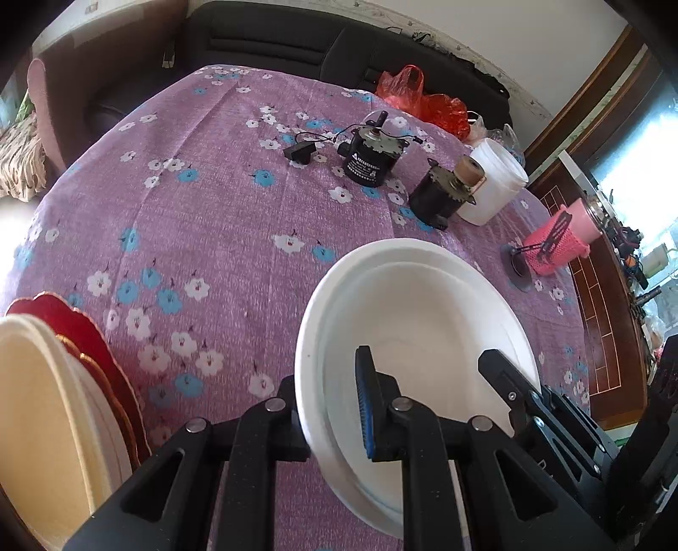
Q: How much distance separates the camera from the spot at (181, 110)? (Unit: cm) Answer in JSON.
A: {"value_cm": 26.3}
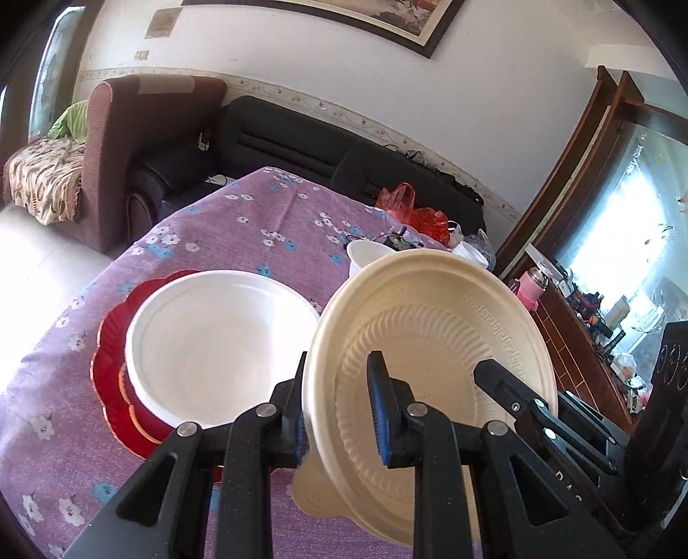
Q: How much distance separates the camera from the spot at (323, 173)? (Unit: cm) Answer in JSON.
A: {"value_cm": 140.5}
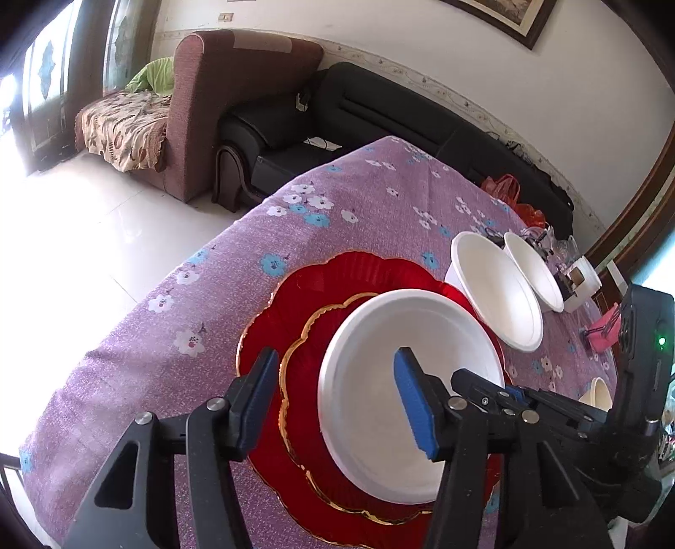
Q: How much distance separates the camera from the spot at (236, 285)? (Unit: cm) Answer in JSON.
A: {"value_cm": 18.4}
